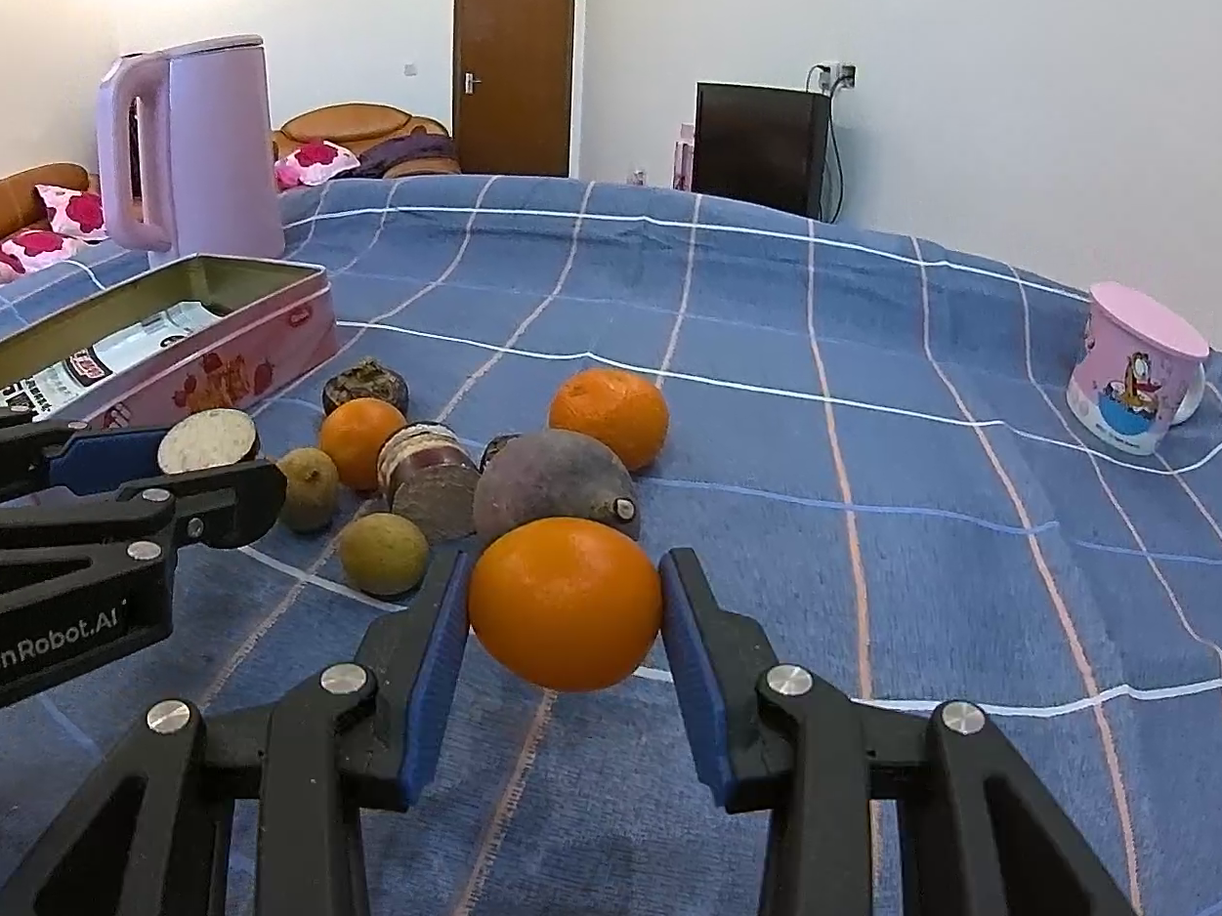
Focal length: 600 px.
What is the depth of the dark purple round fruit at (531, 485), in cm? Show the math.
Real size ≈ 4.3 cm
Edge pixels: (477, 488), (632, 481)
Apparent size = √((632 - 477)² + (488 - 481)²) = 155 px
Depth = focal length · real size / apparent size = 600 · 4.3 / 155 = 16.6 cm
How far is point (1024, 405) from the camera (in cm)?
29.4
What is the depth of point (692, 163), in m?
2.171
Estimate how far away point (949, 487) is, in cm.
22.0
